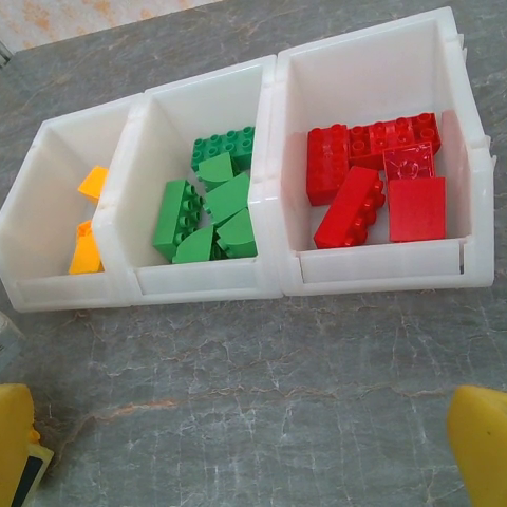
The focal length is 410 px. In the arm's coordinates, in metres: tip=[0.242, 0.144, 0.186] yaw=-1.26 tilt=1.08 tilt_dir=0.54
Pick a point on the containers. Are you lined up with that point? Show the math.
Containers: at (205, 283)
Going straight down, the gripper lands at: (363, 473)
Gap right in the picture ≈ -0.081 m
Gap up in the picture ≈ 0.115 m
Picture right, in the arm's axes = (cos(yaw), sin(yaw)) = (cos(-1.26), sin(-1.26)) = (0.306, -0.952)
Picture up, in the arm's axes = (-sin(yaw), cos(yaw)) = (0.952, 0.306)
Move = gap right × picture right + gap up × picture up = -0.081 × (0.306, -0.952) + 0.115 × (0.952, 0.306) = (0.085, 0.112) m
New position = tip + move = (0.242, 0.144) + (0.085, 0.112) = (0.327, 0.256) m
Length of the move = √(0.085² + 0.112²) = 0.141 m
Lined up (within 0.02 m)? 0.141 ≥ 0.02, so no
